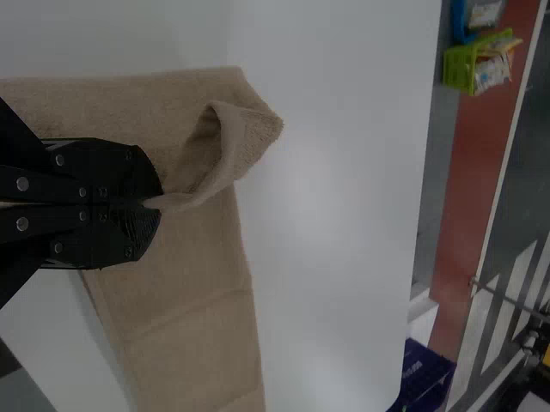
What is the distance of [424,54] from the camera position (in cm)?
47.4

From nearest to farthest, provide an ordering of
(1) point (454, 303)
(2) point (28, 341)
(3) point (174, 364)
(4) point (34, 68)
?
(4) point (34, 68)
(2) point (28, 341)
(3) point (174, 364)
(1) point (454, 303)

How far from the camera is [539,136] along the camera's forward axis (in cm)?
306.4

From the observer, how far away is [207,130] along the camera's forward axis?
0.317 m

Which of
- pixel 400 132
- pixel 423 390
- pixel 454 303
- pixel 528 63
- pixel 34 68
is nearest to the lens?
pixel 34 68

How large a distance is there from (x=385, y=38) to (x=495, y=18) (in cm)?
179.3

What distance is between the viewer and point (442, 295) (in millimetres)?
3060

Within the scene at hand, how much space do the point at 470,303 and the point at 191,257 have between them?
3.993 meters

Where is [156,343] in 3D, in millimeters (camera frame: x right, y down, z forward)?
(-133, 160, 380)

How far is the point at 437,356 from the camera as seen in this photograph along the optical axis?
7.196 ft

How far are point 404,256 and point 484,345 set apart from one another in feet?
15.991

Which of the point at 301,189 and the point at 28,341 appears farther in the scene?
the point at 301,189

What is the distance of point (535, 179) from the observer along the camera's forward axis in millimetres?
3408

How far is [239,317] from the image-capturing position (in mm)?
438

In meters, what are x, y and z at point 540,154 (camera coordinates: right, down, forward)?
(2.577, -0.465, 3.238)

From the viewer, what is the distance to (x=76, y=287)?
31.3 cm

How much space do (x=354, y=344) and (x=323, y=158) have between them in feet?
1.341

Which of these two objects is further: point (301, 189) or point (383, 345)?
point (383, 345)

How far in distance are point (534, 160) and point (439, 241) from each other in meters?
1.518

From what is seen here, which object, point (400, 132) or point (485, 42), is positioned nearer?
point (400, 132)

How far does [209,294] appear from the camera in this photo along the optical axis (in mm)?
399

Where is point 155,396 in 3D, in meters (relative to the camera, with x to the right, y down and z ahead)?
(-0.143, 0.234, 0.404)

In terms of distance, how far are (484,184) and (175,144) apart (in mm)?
3013
